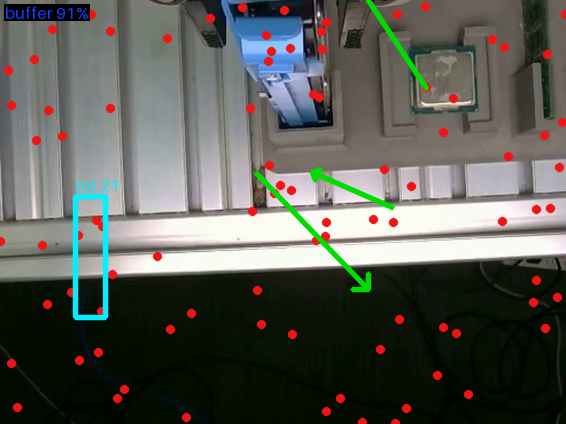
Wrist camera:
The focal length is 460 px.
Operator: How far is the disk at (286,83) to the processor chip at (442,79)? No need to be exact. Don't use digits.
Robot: thirteen centimetres
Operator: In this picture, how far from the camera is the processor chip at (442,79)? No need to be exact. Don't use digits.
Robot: twenty-five centimetres
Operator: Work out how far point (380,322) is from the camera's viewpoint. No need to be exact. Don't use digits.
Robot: one hundred nine centimetres
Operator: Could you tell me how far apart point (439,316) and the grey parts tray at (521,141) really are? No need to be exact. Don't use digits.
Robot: ninety centimetres
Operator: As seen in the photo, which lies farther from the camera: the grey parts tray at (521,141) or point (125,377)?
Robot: point (125,377)
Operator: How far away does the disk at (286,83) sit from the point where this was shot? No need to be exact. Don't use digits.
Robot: sixteen centimetres
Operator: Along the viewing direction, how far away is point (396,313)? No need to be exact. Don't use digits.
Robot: one hundred eight centimetres
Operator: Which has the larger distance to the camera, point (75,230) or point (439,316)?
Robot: point (439,316)
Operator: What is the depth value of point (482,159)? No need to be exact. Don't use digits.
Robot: twenty-six centimetres
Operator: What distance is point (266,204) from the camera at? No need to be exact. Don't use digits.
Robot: twenty-eight centimetres
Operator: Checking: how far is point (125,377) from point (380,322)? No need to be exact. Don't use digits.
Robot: sixty-five centimetres
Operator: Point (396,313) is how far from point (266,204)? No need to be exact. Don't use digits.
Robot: eighty-nine centimetres
